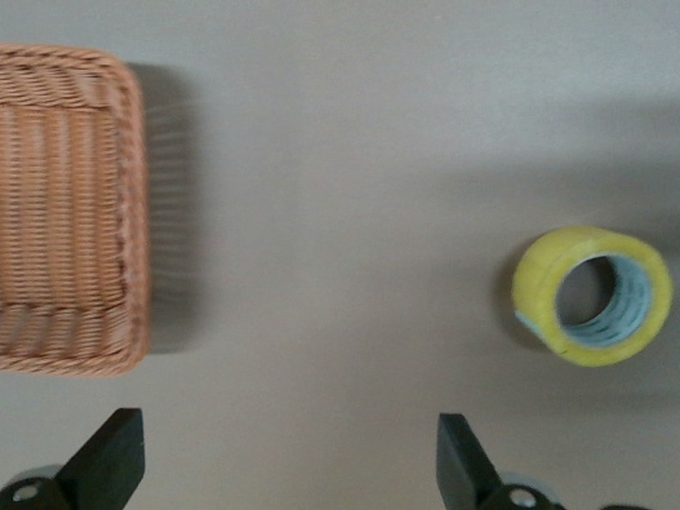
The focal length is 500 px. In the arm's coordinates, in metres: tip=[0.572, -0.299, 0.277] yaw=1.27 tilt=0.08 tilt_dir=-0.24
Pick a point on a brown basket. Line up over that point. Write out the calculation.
Brown basket: at (27, 276)
Spot straight below the gripper: (309, 267)
Error right in the image ≈ -0.247 m
Error up in the image ≈ -0.003 m
Image right, in the arm's axes = (cos(yaw), sin(yaw)) = (cos(1.27), sin(1.27)) = (0.296, 0.955)
Image up, in the arm's axes = (-sin(yaw), cos(yaw)) = (-0.955, 0.296)
Move = error right × image right + error up × image up = -0.247 × (0.296, 0.955) + (-0.003) × (-0.955, 0.296) = (-0.070, -0.237) m
New position = tip + move = (0.572, -0.299) + (-0.070, -0.237) = (0.502, -0.536) m
Length of the move = √((-0.070)² + (-0.237)²) = 0.247 m
Lined up before moving (within 0.02 m)? 0.247 ≥ 0.02, so no
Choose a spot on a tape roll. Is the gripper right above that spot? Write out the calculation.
Tape roll: at (635, 313)
Spot straight below the gripper: (309, 267)
Error right in the image ≈ 0.268 m
Error up in the image ≈ -0.036 m
Image right, in the arm's axes = (cos(yaw), sin(yaw)) = (cos(1.27), sin(1.27)) = (0.296, 0.955)
Image up, in the arm's axes = (-sin(yaw), cos(yaw)) = (-0.955, 0.296)
Move = error right × image right + error up × image up = 0.268 × (0.296, 0.955) + (-0.036) × (-0.955, 0.296) = (0.114, 0.245) m
New position = tip + move = (0.572, -0.299) + (0.114, 0.245) = (0.686, -0.054) m
Length of the move = √(0.114² + 0.245²) = 0.270 m
Lined up (within 0.02 m)? 0.270 ≥ 0.02, so no
